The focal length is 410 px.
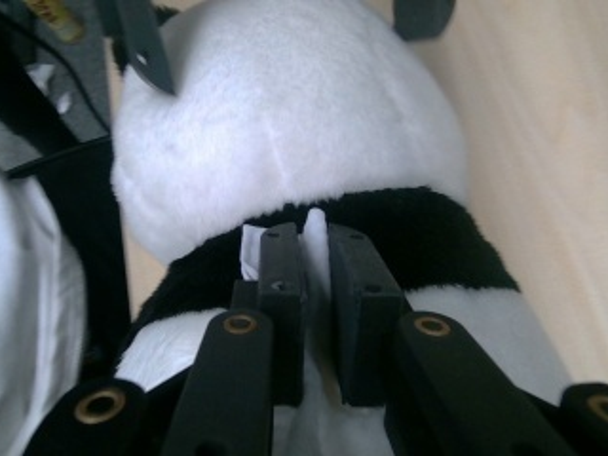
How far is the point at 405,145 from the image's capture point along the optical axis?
0.14m

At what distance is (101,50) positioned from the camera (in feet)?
3.44

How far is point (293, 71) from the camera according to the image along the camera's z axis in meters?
0.13

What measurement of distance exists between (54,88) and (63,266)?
0.97 metres

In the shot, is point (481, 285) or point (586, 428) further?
point (481, 285)

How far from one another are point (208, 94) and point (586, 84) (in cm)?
20.0

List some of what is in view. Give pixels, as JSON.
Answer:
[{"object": "small white wipe", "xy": [251, 244]}]

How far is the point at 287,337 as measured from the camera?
75mm

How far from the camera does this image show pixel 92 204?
0.34m

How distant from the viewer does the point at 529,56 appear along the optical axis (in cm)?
23.0

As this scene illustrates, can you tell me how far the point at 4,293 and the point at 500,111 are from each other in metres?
0.32

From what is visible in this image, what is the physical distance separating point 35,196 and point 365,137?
30.6 centimetres

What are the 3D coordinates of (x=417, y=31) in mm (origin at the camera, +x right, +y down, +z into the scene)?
(41, -72, 154)

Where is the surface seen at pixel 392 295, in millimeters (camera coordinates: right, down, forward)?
(15, 12, 73)

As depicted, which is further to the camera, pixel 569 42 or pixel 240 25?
pixel 569 42

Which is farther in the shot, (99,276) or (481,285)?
(99,276)

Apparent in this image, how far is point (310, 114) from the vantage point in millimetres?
130

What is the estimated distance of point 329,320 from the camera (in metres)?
0.09
